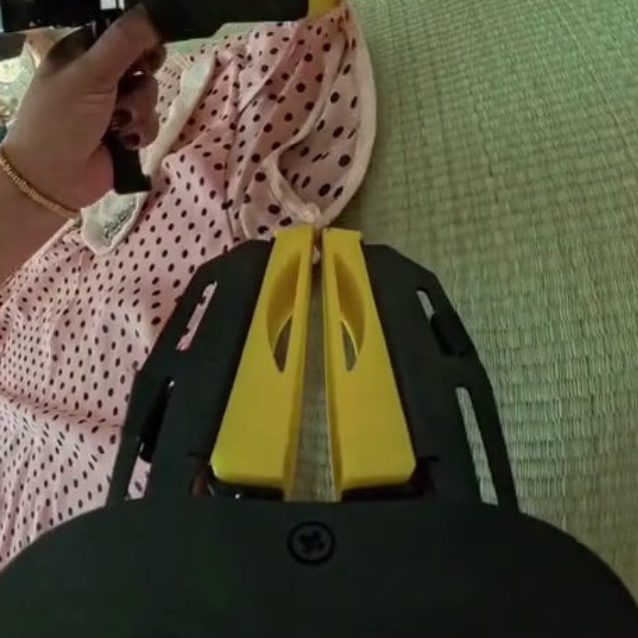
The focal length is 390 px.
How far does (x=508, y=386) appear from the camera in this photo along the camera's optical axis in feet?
0.568

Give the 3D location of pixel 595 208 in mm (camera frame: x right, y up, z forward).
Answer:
(141, 50, 166)

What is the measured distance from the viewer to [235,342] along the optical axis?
0.085 meters

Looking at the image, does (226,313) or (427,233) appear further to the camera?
(427,233)

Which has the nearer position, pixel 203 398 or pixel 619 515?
pixel 203 398

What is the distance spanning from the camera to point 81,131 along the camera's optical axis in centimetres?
16.1

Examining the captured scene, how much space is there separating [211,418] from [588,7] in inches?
12.97

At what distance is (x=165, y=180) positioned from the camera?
340 mm

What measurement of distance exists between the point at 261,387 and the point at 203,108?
1.176 feet

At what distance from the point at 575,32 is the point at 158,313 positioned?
35.7 cm

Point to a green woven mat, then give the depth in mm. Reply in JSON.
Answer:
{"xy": [602, 231], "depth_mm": 163}

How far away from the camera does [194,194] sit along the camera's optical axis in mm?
304

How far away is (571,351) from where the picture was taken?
6.36 inches

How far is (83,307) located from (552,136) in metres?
0.425

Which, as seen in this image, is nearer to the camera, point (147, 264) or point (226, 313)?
point (226, 313)

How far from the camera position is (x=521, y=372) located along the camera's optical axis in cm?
17.2

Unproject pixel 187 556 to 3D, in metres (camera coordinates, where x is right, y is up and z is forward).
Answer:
(-0.018, -0.034, 0.049)

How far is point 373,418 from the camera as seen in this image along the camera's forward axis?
0.074m

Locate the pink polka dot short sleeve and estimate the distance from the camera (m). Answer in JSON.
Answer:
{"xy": [98, 314], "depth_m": 0.336}
